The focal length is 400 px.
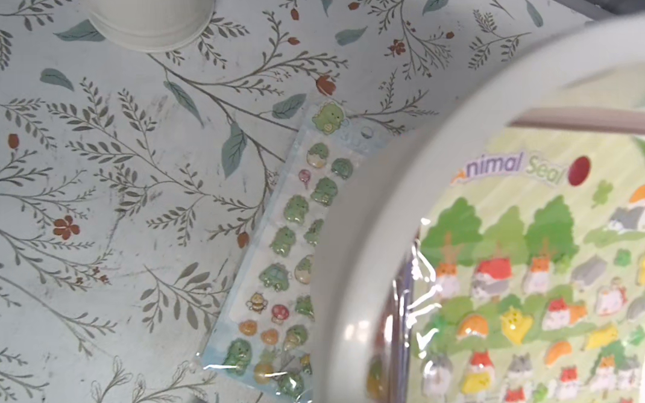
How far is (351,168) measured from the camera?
11.91 inches

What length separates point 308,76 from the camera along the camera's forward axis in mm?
321

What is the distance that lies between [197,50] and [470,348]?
10.89 inches

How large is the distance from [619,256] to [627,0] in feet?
1.410

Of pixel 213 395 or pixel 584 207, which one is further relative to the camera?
pixel 213 395

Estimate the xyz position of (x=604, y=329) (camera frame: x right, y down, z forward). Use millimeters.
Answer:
(91, 39, 126)

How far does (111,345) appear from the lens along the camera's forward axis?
0.236 metres

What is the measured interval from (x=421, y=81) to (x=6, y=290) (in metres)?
0.317

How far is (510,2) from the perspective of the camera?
0.388 metres

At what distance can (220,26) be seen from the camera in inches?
12.60

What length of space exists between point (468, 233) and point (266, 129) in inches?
8.40

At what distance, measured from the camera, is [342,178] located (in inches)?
11.77

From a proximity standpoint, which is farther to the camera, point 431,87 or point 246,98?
point 431,87

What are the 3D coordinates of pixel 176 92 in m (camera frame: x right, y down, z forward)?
(-0.102, -0.071, 0.296)

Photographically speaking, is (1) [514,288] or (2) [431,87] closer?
(1) [514,288]

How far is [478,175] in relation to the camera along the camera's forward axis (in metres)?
0.106

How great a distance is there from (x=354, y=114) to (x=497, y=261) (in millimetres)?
220

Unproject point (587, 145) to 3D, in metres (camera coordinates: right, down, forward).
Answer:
(0.073, -0.014, 0.113)

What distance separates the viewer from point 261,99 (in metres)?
0.307

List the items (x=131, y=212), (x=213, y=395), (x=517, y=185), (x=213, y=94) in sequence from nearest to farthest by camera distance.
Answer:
(x=517, y=185) < (x=213, y=395) < (x=131, y=212) < (x=213, y=94)

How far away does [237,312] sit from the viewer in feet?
0.830

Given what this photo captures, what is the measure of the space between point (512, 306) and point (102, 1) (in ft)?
0.923

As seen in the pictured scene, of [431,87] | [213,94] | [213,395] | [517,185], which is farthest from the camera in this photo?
[431,87]
